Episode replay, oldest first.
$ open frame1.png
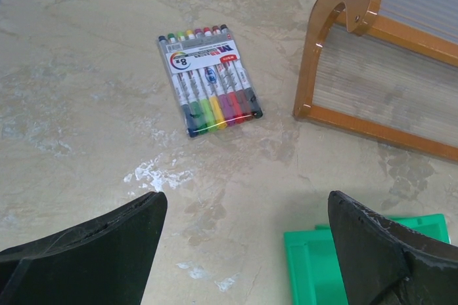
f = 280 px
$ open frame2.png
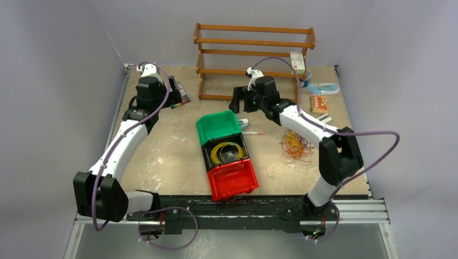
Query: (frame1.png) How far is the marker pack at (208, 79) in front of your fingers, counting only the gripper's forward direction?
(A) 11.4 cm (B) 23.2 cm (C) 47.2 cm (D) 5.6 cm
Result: B
